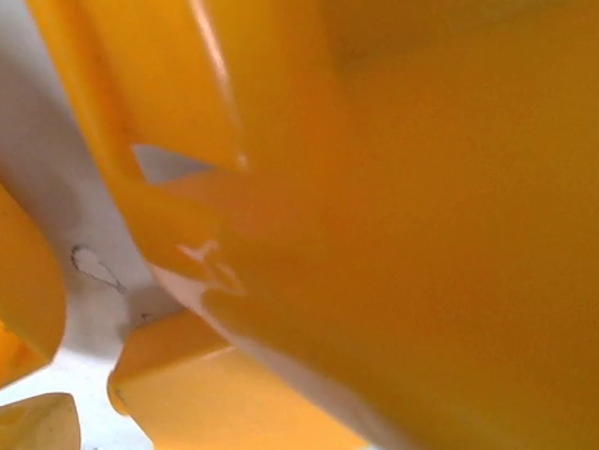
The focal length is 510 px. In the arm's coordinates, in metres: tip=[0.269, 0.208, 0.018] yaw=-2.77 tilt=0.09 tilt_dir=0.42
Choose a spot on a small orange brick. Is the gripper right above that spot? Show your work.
Small orange brick: at (221, 406)
Where the gripper would land: (248, 417)
Gap right in the picture ≈ -0.005 m
Gap up in the picture ≈ 0.007 m
Picture right, in the arm's axes = (cos(yaw), sin(yaw)) = (cos(-2.77), sin(-2.77)) = (-0.932, -0.363)
Picture up, in the arm's axes = (-sin(yaw), cos(yaw)) = (0.363, -0.932)
Move = gap right × picture right + gap up × picture up = -0.005 × (-0.932, -0.363) + 0.007 × (0.363, -0.932) = (0.007, -0.005) m
New position = tip + move = (0.269, 0.208) + (0.007, -0.005) = (0.276, 0.203) m
Length of the move = √(0.007² + (-0.005)²) = 0.009 m
Lined up (within 0.02 m)? 0.009 < 0.02, so yes
